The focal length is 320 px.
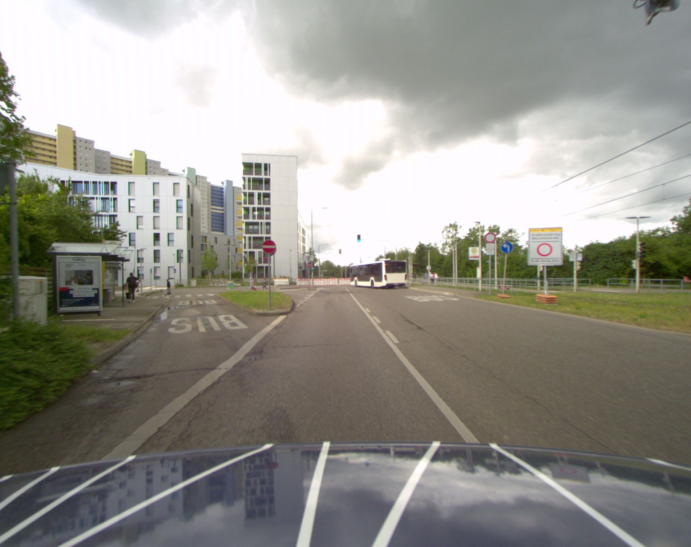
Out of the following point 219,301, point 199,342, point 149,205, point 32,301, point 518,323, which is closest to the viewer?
point 32,301

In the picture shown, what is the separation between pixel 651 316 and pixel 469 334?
6.85 meters

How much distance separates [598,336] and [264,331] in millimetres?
8682

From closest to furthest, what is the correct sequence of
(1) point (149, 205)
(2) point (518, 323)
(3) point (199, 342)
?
(3) point (199, 342) < (2) point (518, 323) < (1) point (149, 205)

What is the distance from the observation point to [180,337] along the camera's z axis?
891 cm

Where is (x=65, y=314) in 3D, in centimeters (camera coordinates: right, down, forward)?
(-982, 141, 1072)

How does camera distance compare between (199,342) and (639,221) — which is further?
(639,221)

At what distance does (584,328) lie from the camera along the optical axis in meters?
9.12

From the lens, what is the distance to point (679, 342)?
23.6 feet

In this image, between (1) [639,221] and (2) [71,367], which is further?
(1) [639,221]

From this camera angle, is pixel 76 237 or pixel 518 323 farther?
pixel 76 237

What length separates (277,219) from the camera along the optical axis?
204 ft

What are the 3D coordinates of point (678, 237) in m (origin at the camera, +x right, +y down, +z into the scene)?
(44.63, -4.79, 46.70)

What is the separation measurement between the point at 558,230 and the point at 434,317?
7.22 meters

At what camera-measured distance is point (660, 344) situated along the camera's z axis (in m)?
7.12

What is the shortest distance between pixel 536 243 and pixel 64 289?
60.5 feet

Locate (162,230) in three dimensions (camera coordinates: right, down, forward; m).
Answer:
(-30.85, -7.07, 52.64)

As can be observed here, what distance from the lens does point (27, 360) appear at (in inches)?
162

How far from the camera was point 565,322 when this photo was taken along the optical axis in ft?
33.1

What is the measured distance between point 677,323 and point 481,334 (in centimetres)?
558

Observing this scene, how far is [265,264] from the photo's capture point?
61.4 metres

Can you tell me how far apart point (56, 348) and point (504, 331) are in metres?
9.55

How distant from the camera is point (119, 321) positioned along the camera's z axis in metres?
11.0
